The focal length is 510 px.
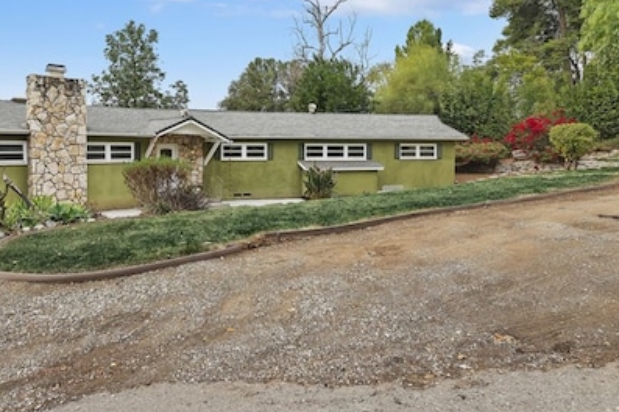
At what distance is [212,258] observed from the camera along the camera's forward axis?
6.35 m

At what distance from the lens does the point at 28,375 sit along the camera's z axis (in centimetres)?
368

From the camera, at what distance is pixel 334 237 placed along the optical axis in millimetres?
7548

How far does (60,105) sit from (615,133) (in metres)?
21.9

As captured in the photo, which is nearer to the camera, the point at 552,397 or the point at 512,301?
the point at 552,397

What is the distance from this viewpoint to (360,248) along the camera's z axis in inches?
267

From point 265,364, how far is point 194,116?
13.3 m

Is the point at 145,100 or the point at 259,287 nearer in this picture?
the point at 259,287

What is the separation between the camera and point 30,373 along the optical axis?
370cm

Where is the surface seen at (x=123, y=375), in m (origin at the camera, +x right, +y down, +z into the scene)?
(-1.38, 1.25, 3.74)

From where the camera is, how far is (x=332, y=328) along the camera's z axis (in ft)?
14.8

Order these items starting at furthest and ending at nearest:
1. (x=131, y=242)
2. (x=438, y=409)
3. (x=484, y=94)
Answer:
(x=484, y=94) → (x=131, y=242) → (x=438, y=409)

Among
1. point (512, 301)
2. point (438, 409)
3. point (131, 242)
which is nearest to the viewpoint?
point (438, 409)

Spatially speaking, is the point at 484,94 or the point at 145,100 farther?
the point at 145,100

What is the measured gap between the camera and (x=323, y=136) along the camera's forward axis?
1745cm

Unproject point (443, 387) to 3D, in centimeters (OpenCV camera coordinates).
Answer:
(87, 120, 370)

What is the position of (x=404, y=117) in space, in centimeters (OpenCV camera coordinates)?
(372, -358, 2098)

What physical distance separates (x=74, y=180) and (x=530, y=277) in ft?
37.9

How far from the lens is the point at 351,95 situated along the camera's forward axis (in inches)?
1068

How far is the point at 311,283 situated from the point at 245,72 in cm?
3755

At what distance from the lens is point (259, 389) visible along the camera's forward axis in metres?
3.62

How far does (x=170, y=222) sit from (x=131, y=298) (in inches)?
142

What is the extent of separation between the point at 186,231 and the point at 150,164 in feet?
15.7
